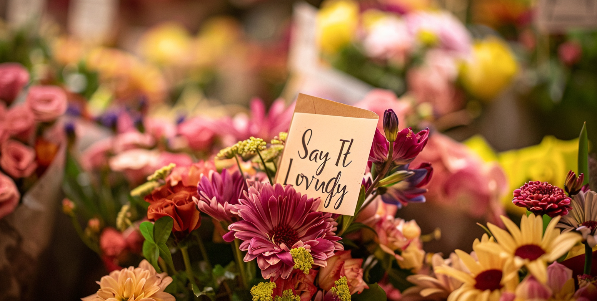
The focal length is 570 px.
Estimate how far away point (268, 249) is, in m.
0.410
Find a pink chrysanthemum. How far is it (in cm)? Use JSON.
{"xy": [282, 229], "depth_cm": 43.1}
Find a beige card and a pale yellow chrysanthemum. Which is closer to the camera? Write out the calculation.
Beige card: at (327, 152), depth: about 45.3 cm
Pale yellow chrysanthemum: at (531, 243), depth: about 40.3 cm
Depths: 40.3 < 45.3
Answer: pale yellow chrysanthemum
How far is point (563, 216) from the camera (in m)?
0.425
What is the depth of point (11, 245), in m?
0.559
